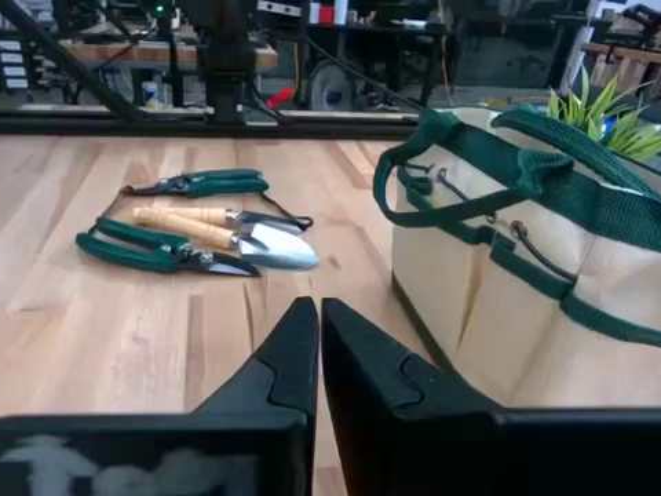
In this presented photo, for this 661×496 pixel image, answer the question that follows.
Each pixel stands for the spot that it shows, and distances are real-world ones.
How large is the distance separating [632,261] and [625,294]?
0.056 ft

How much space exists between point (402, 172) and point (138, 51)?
148.7cm

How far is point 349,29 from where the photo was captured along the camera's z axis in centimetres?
382.9

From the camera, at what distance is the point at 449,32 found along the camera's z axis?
4464 millimetres

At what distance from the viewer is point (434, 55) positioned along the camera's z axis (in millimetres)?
4487

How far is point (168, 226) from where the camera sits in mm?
408

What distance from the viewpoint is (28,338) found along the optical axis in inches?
11.00

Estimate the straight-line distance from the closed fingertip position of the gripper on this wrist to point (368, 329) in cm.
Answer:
2.3

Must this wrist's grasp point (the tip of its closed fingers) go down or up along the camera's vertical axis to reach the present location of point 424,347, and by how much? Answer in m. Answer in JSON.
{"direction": "down", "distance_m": 0.052}

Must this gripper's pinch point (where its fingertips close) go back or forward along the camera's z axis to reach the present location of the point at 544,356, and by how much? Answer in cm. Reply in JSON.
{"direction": "forward", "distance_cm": 12.0}

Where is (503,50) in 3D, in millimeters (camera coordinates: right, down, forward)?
(1831, -2115, 4967)

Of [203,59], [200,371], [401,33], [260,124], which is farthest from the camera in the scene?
[401,33]

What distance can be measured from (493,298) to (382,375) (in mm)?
197

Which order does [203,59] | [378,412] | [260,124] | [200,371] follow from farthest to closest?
[260,124], [203,59], [200,371], [378,412]

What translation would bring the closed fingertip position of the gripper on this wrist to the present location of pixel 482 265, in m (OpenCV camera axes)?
(0.083, -0.008, 0.143)

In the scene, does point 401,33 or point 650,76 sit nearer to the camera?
point 650,76

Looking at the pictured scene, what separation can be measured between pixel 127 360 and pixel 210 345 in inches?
2.11

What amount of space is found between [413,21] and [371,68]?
60.1 centimetres

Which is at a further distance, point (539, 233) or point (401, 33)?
point (401, 33)

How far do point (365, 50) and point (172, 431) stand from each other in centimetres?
449.4

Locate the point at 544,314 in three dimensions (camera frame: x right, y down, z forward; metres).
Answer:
(0.101, 0.032, 0.225)

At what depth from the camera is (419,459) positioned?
0.056 metres

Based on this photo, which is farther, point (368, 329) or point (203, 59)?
point (203, 59)

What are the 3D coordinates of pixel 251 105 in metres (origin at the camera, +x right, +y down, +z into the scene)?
(-0.129, -0.231, 0.716)

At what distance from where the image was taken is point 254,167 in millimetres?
593

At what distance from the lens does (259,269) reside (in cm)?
38.3

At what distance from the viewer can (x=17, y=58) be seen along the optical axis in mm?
1419
